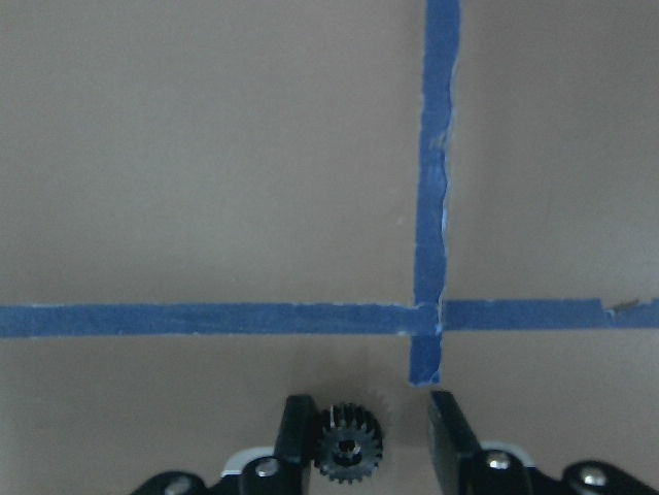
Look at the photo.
The surface at x=99, y=258 is at a depth of 141 mm.
The surface at x=554, y=201 is at a depth of 142 mm.
The surface at x=505, y=339 is at a depth of 150 mm.
The surface at x=327, y=255 is at a depth of 143 mm.
The surface at x=617, y=232 is at a depth of 145 mm.
The surface at x=334, y=31 is at a depth of 131 mm.
Along the camera's viewing axis, the surface at x=2, y=251 is 139 mm out.
The segment joining the surface at x=505, y=339 and the surface at x=327, y=255 has a length of 62 mm.
